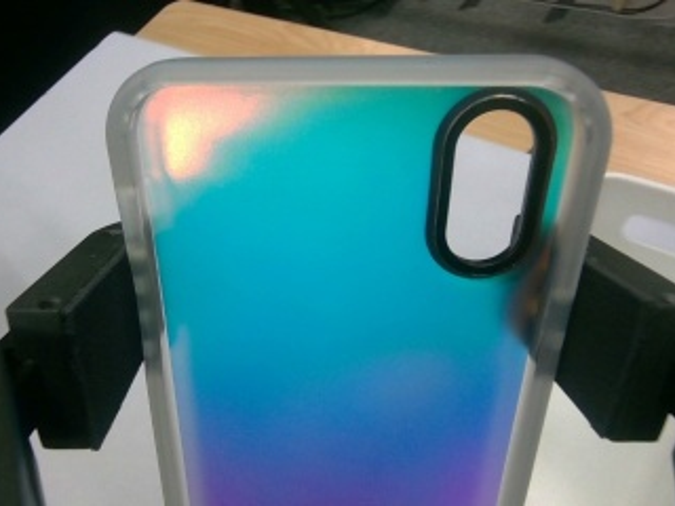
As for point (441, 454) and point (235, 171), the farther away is point (441, 454).
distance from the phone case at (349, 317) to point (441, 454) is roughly 3.8 centimeters
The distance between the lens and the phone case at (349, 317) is 8.6 centimeters.
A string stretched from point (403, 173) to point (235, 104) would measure 3.0 centimeters.
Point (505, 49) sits 133.1 centimeters from the camera.
